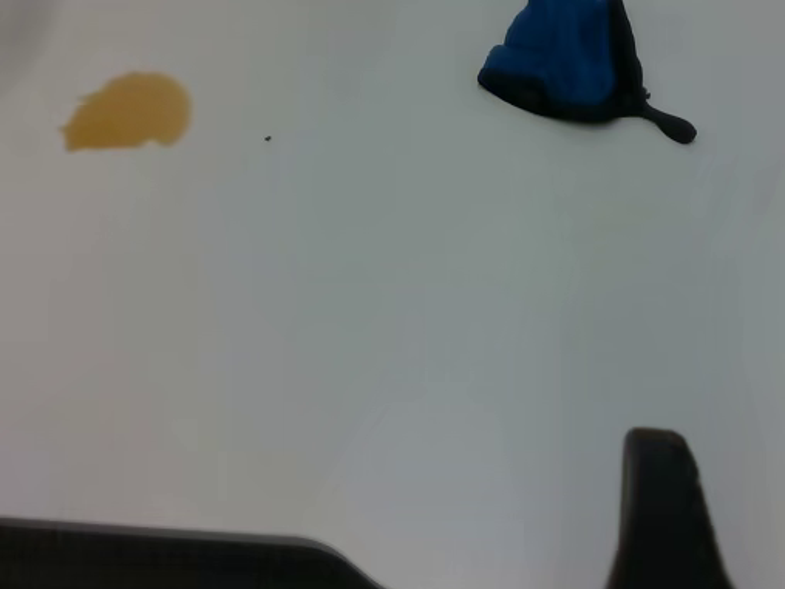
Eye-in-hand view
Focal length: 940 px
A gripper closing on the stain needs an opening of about 77 mm.
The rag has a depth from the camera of 599 mm.
